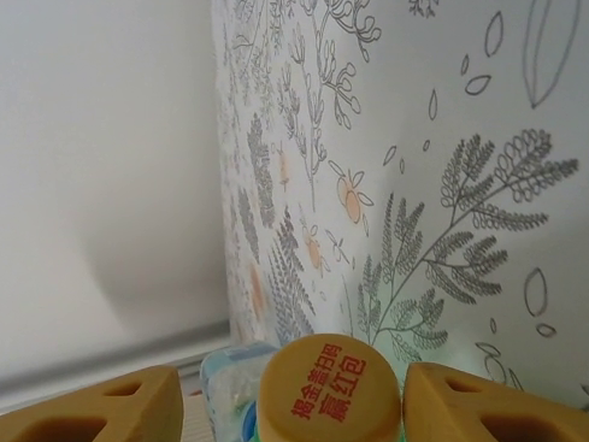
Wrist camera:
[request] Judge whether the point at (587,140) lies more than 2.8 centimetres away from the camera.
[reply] yes
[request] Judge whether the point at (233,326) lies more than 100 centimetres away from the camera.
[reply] no
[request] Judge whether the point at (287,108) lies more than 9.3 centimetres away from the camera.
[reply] yes
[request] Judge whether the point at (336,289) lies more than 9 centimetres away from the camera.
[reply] yes
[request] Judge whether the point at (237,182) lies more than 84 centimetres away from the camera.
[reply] no
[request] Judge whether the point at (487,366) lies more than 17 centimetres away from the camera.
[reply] no
